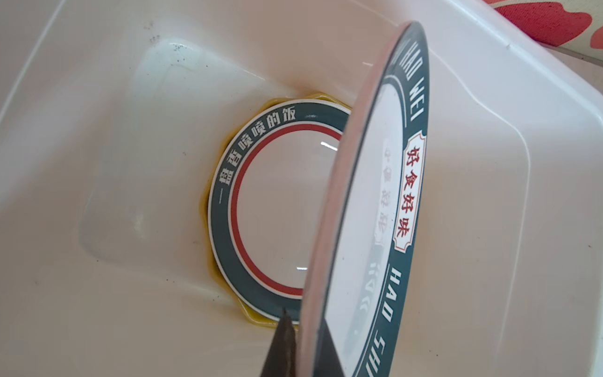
I want to know how far the spot at pixel (238, 55) is from the camera. Answer: Roughly 10.4 in
Who is nearer to the camera, the spot at pixel (528, 219) or the spot at pixel (358, 136)? Answer: The spot at pixel (358, 136)
From the camera, how far is the spot at pixel (439, 326)? Answer: Roughly 10.6 in
Between the spot at pixel (358, 136) and the spot at pixel (439, 326), how far is it? Answer: Roughly 9.4 in
camera to the spot at pixel (191, 81) distance pls Answer: Roughly 10.4 in
How far off is the spot at pixel (518, 186) from whoever took this picture? Answer: Roughly 9.4 in
